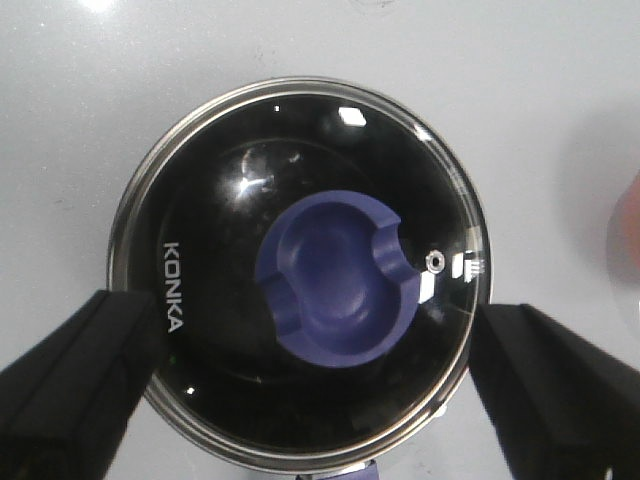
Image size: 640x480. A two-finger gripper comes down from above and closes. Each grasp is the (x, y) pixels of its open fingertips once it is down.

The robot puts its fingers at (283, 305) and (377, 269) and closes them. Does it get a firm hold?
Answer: No

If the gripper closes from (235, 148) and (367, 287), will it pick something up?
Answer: No

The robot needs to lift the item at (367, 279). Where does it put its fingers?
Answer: [[284, 369], [365, 176]]

